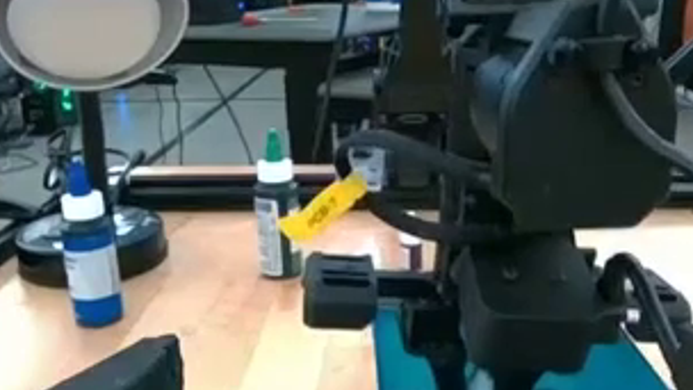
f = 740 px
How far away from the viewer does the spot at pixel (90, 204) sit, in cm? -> Maybe 51.9 cm.
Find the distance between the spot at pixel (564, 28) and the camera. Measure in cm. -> Roughly 23.0 cm.
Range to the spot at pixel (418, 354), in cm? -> It's 33.8 cm away.
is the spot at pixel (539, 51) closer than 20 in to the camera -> yes
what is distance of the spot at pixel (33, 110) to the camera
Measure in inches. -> That's 152.0 in.
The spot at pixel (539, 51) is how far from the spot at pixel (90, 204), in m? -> About 0.382 m apart.
